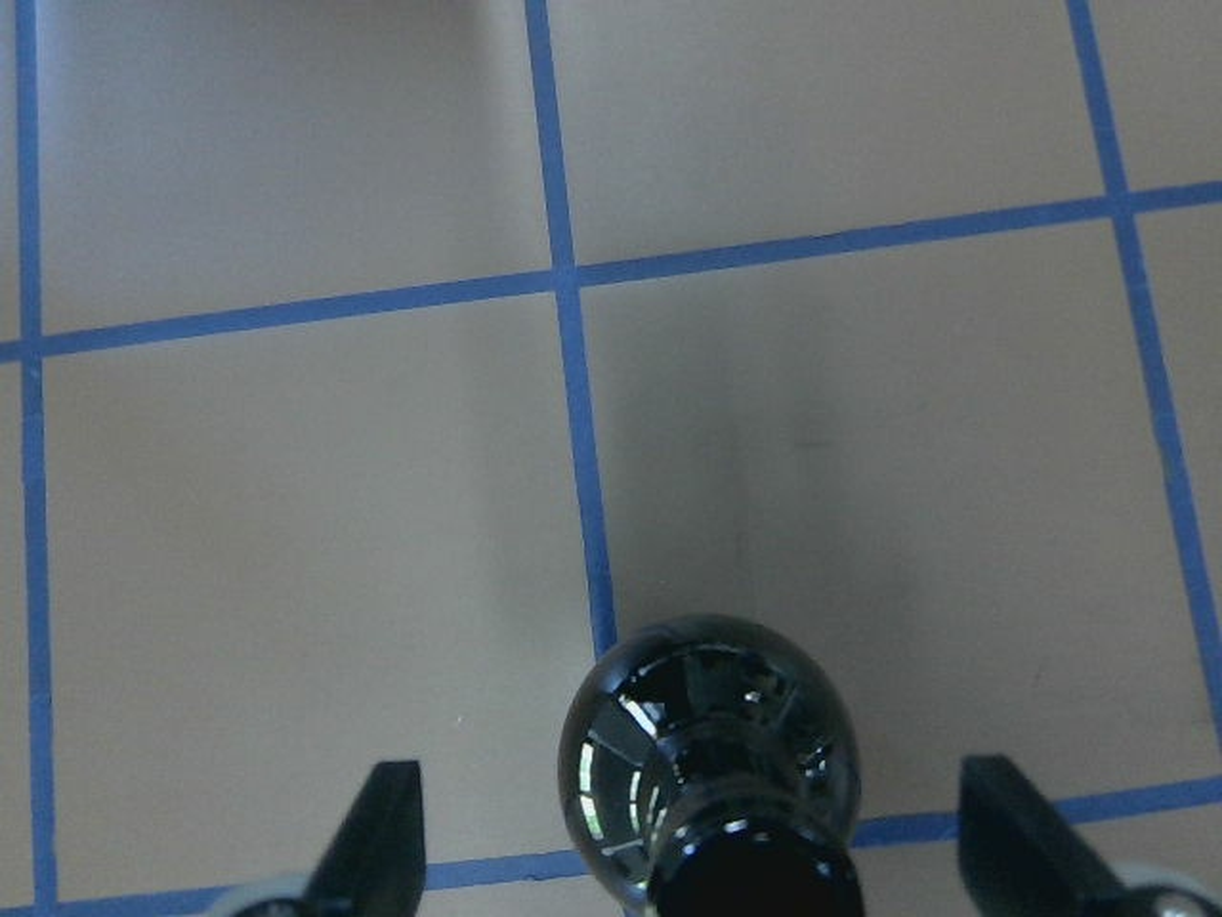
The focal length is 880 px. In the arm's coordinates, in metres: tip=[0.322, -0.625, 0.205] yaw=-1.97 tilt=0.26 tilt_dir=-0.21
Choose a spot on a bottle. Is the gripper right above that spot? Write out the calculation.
Bottle: at (711, 788)
Spot straight below the gripper: (680, 738)
Gap right in the image ~ 0.005 m
Gap up in the image ~ -0.003 m
Image right, in the arm's axes = (cos(yaw), sin(yaw)) = (cos(-1.97), sin(-1.97)) = (-0.389, -0.921)
Image up, in the arm's axes = (-sin(yaw), cos(yaw)) = (0.921, -0.389)
Move = gap right * image right + gap up * image up = 0.005 * (-0.389, -0.921) + (-0.003) * (0.921, -0.389) = (-0.005, -0.003) m
Target = tip + move = (0.322, -0.625) + (-0.005, -0.003) = (0.317, -0.628) m
Length of the move = sqrt((-0.005)**2 + (-0.003)**2) = 0.006 m
Lined up (within 0.02 m)? 0.006 < 0.02, so yes
